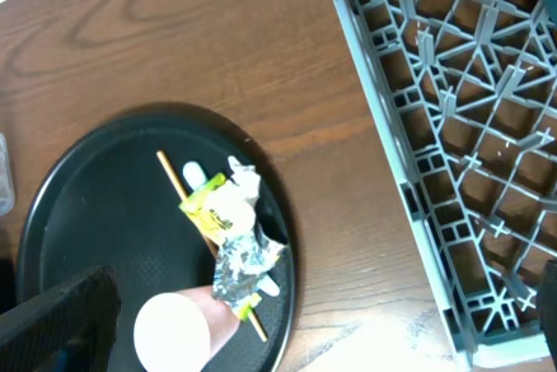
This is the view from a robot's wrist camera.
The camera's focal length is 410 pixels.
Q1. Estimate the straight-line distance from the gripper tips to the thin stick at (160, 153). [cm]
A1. 42.9 cm.

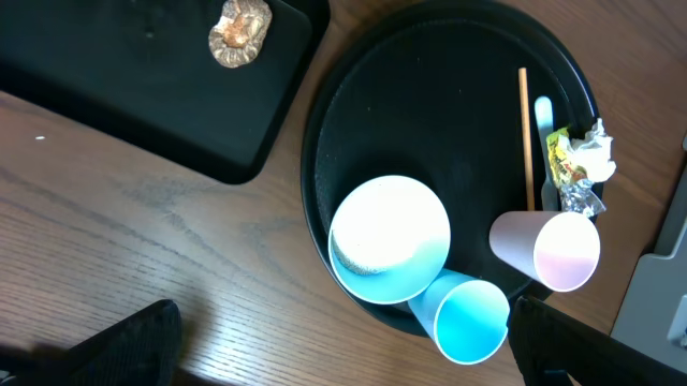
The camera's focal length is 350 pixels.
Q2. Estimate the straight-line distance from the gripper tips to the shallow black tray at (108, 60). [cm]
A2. 31.8 cm.

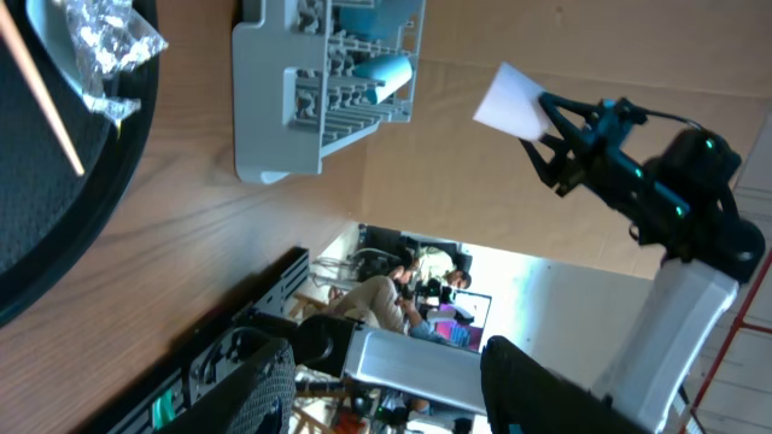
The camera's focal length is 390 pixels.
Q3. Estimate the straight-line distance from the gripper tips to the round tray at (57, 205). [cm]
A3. 27.3 cm.

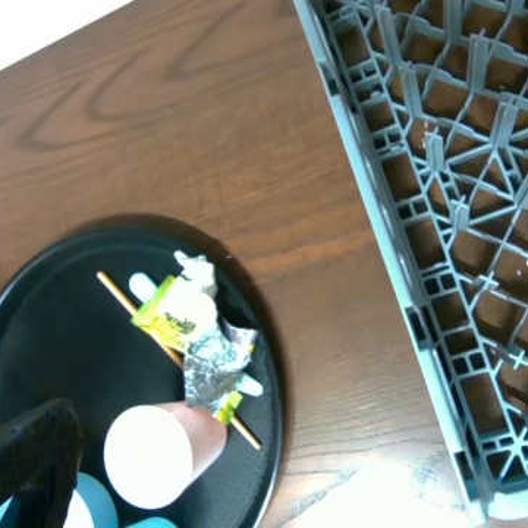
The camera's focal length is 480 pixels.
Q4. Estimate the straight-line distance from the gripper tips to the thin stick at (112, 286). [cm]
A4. 44.0 cm.

